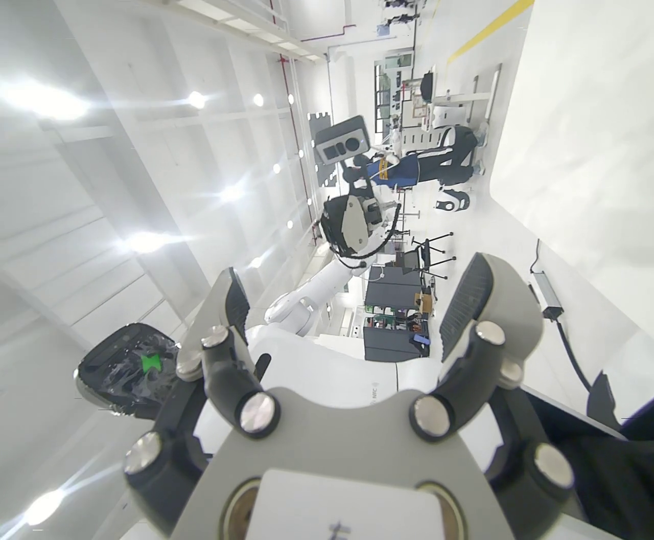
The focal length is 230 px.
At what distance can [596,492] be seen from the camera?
1.429 feet

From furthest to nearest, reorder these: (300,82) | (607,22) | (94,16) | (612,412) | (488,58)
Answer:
(300,82) > (94,16) > (488,58) > (612,412) > (607,22)

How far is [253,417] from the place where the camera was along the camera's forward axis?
5.6 cm

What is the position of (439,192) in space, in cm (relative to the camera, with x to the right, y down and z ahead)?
(111.0, -71.9, 271.0)

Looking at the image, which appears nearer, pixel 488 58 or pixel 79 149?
pixel 488 58

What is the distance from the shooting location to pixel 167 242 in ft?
14.902

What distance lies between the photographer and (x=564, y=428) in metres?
0.506

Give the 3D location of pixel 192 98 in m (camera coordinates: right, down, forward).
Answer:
(-3.178, -3.166, 4.694)

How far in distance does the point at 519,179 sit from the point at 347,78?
7.419 m

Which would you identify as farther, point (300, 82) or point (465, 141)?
point (300, 82)

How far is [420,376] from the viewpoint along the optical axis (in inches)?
16.60

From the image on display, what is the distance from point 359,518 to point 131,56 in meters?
6.346

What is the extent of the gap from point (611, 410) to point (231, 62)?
24.294 ft

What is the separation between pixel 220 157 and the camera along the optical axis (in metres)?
5.204

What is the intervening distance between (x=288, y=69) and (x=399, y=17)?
327.5 centimetres

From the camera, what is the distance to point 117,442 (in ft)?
11.536

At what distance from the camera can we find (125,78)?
3.854 metres

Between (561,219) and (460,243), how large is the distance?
307.1cm

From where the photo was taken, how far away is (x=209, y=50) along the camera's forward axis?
4916 millimetres

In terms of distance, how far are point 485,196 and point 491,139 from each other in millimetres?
550

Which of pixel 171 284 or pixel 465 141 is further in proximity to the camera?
pixel 171 284

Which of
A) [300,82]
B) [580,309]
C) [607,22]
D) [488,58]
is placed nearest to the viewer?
[607,22]

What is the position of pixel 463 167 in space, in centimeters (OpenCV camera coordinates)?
(135.8, -98.9, 263.3)
